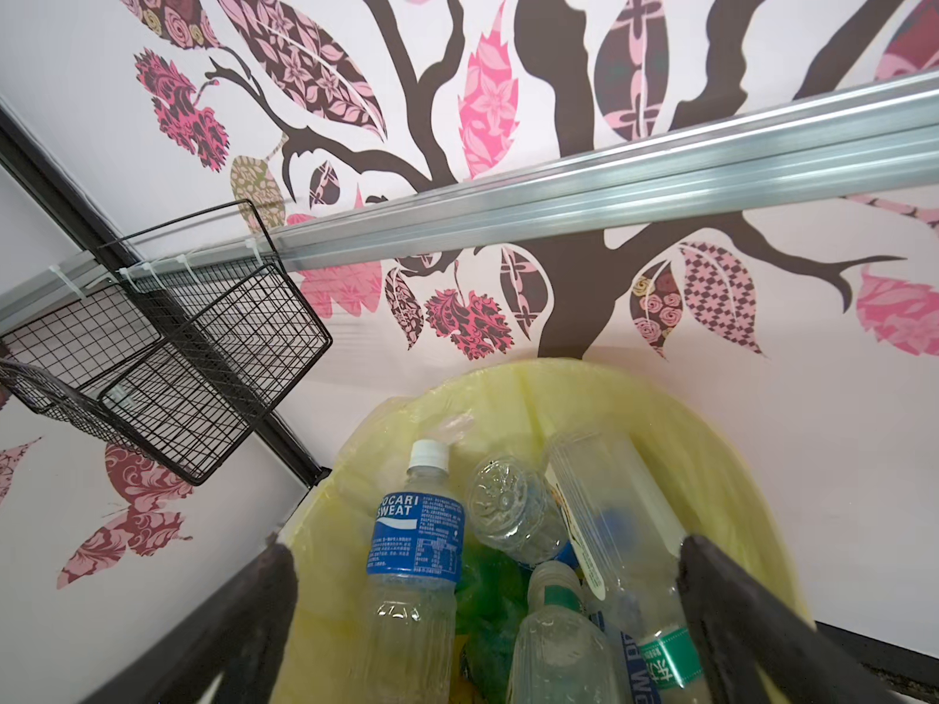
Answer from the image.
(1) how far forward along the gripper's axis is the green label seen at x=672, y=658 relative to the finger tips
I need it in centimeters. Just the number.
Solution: 4.8
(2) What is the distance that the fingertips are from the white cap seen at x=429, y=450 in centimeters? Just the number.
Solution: 21.8
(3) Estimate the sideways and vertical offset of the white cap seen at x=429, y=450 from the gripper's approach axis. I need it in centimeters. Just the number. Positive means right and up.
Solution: -4.1, -12.5
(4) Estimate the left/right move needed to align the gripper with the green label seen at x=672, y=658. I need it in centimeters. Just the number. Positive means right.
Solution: 9.8
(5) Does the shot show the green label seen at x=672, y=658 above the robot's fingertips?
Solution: no
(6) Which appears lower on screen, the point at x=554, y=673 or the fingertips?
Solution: the point at x=554, y=673
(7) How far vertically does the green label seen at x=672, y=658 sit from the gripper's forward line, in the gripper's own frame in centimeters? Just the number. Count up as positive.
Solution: -14.3
